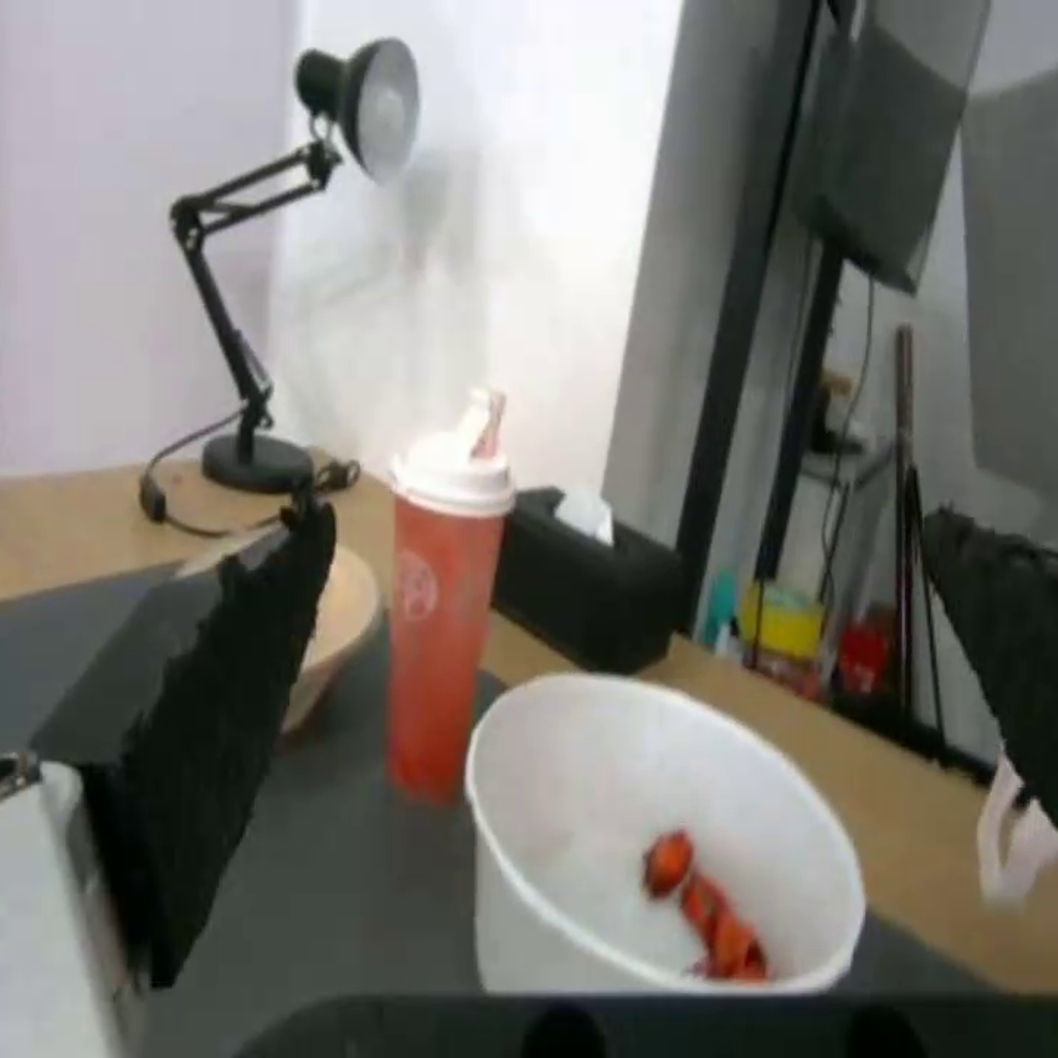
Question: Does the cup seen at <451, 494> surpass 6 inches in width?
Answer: No

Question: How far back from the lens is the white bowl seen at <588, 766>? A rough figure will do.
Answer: 20 inches

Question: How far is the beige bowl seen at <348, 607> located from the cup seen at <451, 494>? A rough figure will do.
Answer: 9 inches

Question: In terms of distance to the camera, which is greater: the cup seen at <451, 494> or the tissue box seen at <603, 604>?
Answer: The tissue box

